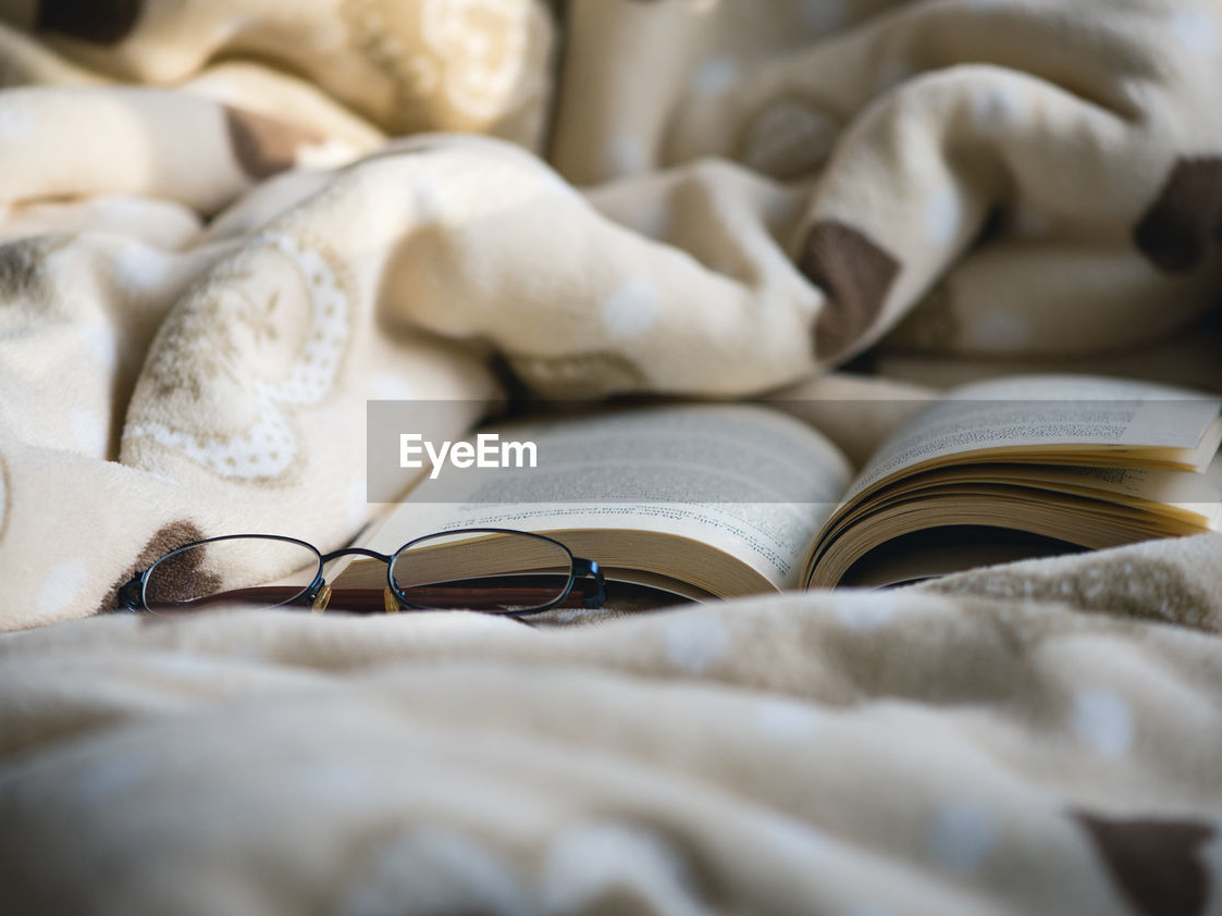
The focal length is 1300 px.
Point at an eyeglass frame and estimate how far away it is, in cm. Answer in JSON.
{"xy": [392, 588], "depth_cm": 35.2}
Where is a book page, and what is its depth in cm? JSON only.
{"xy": [650, 483], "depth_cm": 39.4}
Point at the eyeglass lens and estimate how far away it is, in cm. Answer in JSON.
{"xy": [482, 571], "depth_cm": 36.5}
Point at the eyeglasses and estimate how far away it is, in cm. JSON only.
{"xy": [406, 579], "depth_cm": 36.2}
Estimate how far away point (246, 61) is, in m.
0.549
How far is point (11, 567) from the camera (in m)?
0.315
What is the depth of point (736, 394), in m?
0.477
